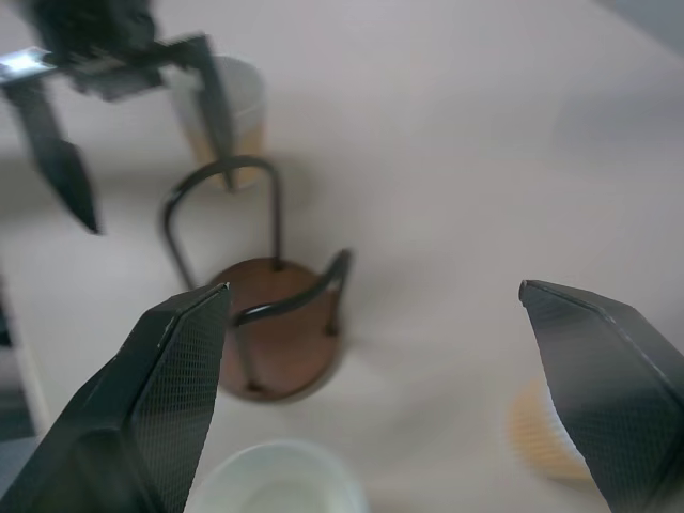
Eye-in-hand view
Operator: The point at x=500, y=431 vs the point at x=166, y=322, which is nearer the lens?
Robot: Should be the point at x=166, y=322.
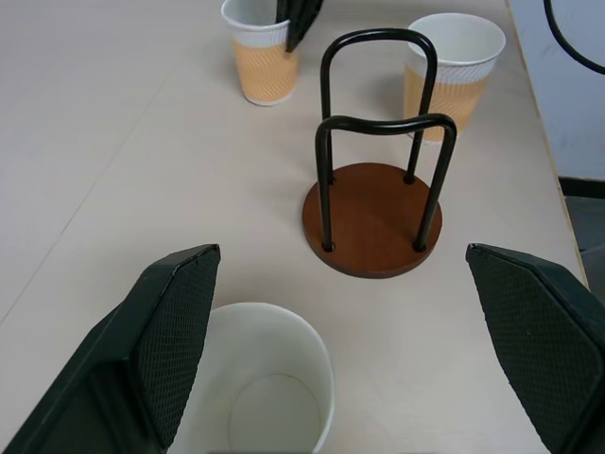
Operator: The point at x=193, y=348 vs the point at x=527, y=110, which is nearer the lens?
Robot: Should be the point at x=193, y=348.
